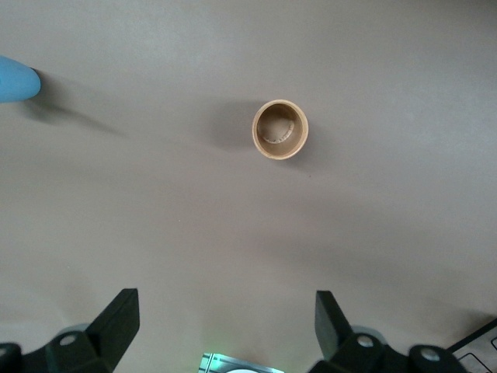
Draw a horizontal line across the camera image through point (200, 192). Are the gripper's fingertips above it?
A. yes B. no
B
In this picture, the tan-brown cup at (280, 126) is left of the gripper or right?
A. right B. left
A
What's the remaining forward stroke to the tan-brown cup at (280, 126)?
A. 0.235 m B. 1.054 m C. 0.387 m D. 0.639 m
C
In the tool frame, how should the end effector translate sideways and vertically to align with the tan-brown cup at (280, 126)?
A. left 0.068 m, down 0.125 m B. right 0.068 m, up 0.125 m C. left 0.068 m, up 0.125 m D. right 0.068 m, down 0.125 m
B
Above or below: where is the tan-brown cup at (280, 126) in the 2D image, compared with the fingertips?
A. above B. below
A
